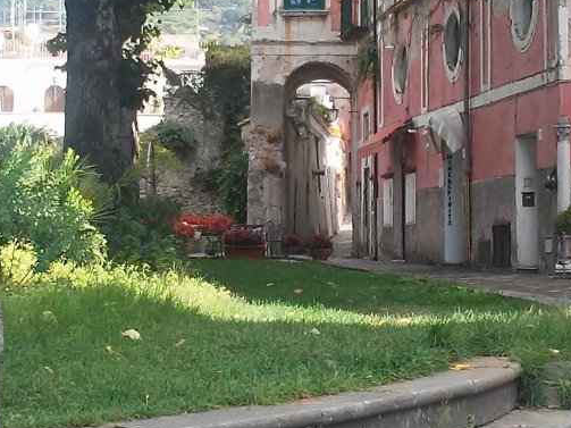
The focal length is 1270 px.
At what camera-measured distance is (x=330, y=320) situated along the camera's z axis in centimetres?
822

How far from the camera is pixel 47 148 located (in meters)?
10.8

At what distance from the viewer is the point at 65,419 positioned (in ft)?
14.6

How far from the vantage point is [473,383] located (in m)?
5.53

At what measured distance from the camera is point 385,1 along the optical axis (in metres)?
31.8

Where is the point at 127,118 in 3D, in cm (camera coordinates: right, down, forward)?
(-193, -117, 1572)

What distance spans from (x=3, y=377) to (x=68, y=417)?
90cm

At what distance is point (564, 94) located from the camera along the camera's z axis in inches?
813

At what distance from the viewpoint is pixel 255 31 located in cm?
3424

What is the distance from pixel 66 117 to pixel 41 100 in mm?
55959

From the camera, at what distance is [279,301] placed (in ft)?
34.8

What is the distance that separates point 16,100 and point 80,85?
5571 centimetres

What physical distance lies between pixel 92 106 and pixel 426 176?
16991mm

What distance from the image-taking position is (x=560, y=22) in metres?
20.7

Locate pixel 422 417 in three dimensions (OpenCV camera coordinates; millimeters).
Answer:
(563, 831, 5239)

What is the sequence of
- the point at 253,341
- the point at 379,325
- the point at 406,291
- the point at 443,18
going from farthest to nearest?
the point at 443,18 > the point at 406,291 > the point at 379,325 > the point at 253,341

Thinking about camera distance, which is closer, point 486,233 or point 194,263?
point 194,263

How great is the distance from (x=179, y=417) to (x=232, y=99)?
37577 millimetres

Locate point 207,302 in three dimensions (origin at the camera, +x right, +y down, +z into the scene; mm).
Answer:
(-554, 627, 9143)

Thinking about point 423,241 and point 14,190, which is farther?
point 423,241

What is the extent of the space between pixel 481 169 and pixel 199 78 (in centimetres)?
1988

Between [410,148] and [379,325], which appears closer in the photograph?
[379,325]

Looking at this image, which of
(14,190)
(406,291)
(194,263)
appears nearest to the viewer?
(14,190)
